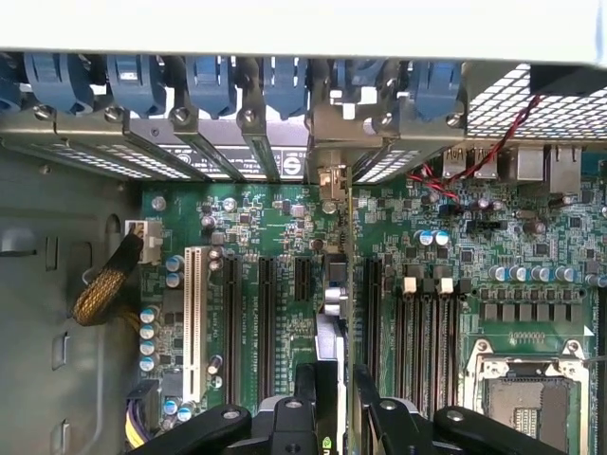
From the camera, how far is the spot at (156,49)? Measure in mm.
Roughly 69 mm.

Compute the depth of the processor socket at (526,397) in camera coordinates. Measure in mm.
About 221 mm from the camera.

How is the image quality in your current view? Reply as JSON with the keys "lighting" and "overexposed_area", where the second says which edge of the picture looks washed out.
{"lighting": "bright", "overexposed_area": "top"}

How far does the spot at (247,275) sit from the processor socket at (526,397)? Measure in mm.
Straight line: 183 mm.

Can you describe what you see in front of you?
I'm looking into an open computer case with a green circuit board covered in slots, capacitors and connectors. A row of blue clips runs along the top above metal slot covers, and a card stands edge-on near the middle. My black gripper reaches in from the bottom of the view.

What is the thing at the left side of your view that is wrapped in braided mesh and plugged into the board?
It's a bundled cable in a dark and gold-coloured braided sleeve.

